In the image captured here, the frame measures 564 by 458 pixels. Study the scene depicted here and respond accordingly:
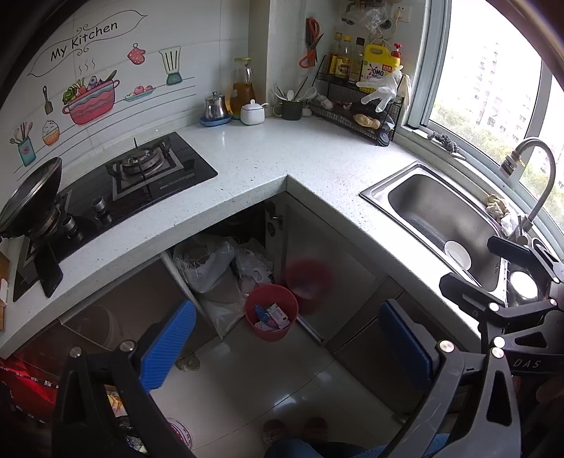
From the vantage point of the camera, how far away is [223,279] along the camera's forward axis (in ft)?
2.785

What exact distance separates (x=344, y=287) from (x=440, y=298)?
287mm

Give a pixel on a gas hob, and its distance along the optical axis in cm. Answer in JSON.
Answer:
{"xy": [148, 173], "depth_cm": 47.0}

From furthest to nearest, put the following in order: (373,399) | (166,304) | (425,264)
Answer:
(373,399), (166,304), (425,264)

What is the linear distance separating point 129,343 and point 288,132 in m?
0.742

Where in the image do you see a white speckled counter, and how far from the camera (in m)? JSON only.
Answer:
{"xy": [282, 155], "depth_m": 0.566}

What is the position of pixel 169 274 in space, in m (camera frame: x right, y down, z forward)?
(-0.288, 0.095, 0.480)

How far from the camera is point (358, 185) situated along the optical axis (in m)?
0.491

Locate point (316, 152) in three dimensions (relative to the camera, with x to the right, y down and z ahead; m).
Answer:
(0.092, -0.246, 0.594)

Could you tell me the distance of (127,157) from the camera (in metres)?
0.478

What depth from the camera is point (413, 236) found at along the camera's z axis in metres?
0.390

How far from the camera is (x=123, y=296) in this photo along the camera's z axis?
1.310 feet

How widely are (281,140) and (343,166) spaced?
0.217 m

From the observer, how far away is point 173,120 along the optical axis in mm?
680

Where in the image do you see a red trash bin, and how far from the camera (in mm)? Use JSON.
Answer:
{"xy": [270, 313], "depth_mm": 953}

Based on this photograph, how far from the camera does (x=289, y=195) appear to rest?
538 millimetres

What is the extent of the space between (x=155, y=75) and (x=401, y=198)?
0.969 m

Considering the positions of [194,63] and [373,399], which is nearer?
[194,63]

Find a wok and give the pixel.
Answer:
[28, 197]

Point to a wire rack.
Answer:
(356, 106)

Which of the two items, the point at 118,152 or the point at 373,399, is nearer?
the point at 118,152

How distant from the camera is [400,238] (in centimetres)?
38.5
